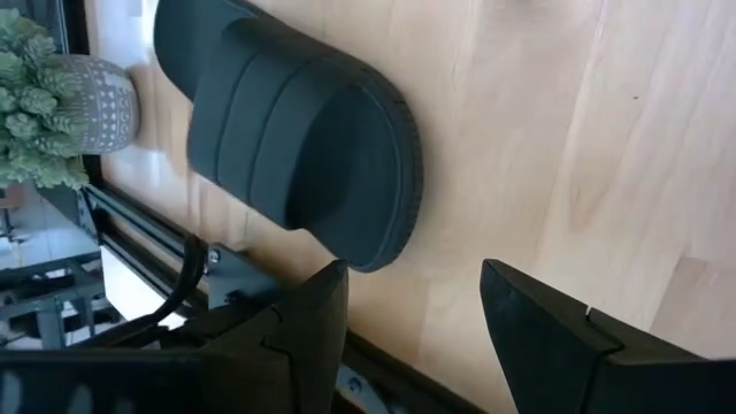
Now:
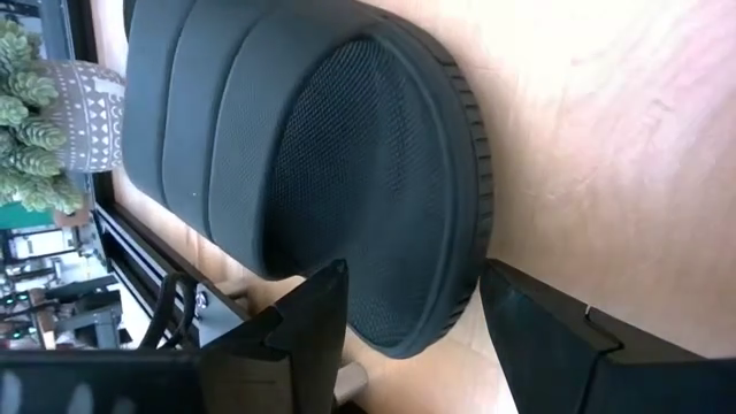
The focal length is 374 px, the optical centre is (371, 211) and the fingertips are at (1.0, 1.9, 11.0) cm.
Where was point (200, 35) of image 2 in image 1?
[256, 77]
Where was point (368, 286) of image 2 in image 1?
[351, 232]
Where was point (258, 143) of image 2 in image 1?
[290, 148]
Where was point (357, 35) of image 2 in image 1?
[350, 85]
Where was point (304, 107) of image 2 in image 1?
[317, 127]
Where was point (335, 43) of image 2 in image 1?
[338, 91]
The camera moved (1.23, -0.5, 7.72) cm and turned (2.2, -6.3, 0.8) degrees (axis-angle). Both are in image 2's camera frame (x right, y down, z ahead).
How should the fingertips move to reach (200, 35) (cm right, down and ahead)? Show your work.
Match in image 1: (256, 77)
Lens distortion: small
With the camera's turn undone = (256, 77) rotated by (-2.2, 6.3, -0.8) degrees = (299, 98)
Disparity in x = 299 - 200 = 99 px
Pixels from centre = 299 - 371 = -72 px
Depth = (focal length * move right - pixels from centre * move ahead) / disparity = (374 * 1.23 - (-72) * 7.72) / 99 = (460.02 - (-555.84)) / 99 = 1015.86 / 99 = 10.3 cm
Right of the camera = (x - centre x) * depth / focal length = (200 - 371) * 10.3 / 374 = -4.7 cm
Down from the camera = (y - centre y) * depth / focal length = (35 - 211) * 10.3 / 374 = -4.8 cm
From the fingertips = (right, down, depth) - fingertips = (-4.7, -4.8, 10.3) - (1.0, 1.9, 11.0) = (-5.7, -6.7, -0.7) cm
Between the fingers? no
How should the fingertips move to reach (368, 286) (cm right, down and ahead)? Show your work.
Match in image 1: (351, 232)
Lens distortion: small
With the camera's turn undone = (351, 232) rotated by (-2.2, 6.3, -0.8) degrees = (393, 246)
Disparity in y = 246 - 286 = -40 px
Pixels from centre = 246 - 211 = 35 px
Depth = (focal length * move down - pixels from centre * move ahead) / disparity = (374 * (-0.5) - 35 * 7.72) / (-40) = (-187 - 270.2) / (-40) = -457.2 / (-40) = 11.4 cm
Right of the camera = (x - centre x) * depth / focal length = (368 - 371) * 11.4 / 374 = -0.1 cm
Down from the camera = (y - centre y) * depth / focal length = (286 - 211) * 11.4 / 374 = 2.3 cm
From the fingertips = (right, down, depth) - fingertips = (-0.1, 2.3, 11.4) - (1.0, 1.9, 11.0) = (-1.1, 0.4, 0.4) cm
Between the fingers? yes
